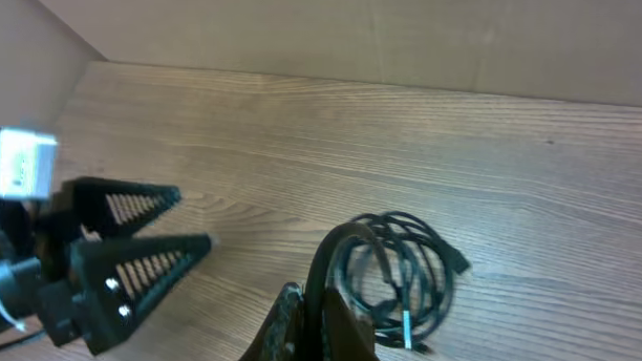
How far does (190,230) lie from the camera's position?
578 millimetres

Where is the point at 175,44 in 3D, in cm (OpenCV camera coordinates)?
(-28.5, -26.6, 65.8)

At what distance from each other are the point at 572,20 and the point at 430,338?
1.330 ft

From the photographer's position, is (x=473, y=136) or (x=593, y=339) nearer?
(x=593, y=339)

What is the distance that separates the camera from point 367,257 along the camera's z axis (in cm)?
48.2

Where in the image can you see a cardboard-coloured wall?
(406,34)

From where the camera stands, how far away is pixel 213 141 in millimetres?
636

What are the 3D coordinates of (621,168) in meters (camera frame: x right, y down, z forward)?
(0.387, -0.016, 0.436)

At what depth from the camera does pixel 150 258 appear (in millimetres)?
219

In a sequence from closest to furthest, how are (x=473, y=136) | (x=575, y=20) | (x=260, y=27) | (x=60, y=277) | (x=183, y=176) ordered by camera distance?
(x=60, y=277)
(x=575, y=20)
(x=473, y=136)
(x=260, y=27)
(x=183, y=176)

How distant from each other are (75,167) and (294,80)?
504 mm

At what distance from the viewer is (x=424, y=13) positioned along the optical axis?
0.424 meters

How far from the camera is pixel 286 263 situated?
0.512m

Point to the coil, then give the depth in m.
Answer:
[404,280], 0.445 m

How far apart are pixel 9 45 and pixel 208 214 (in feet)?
1.816

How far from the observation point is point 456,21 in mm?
421

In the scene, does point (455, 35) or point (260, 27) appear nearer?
point (455, 35)

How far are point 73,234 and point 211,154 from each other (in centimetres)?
40.6

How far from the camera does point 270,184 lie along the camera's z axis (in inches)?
22.42
